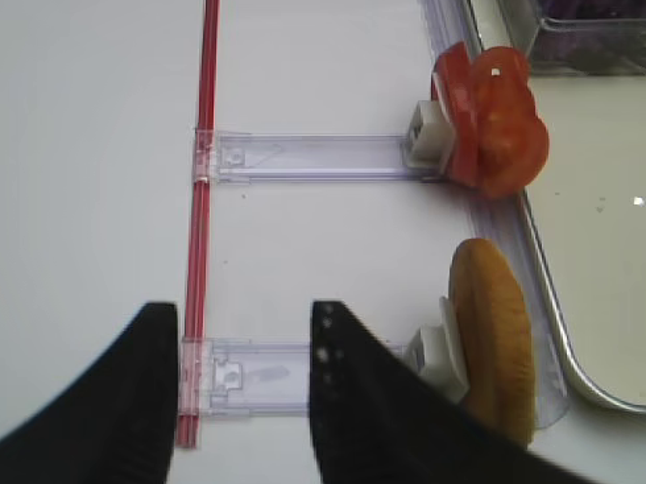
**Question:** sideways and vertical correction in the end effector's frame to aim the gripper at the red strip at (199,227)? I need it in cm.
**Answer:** You'd move 2.3 centimeters to the left and 8.7 centimeters down.

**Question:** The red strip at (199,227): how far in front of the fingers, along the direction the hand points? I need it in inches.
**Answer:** 9.8 inches along the approach axis.

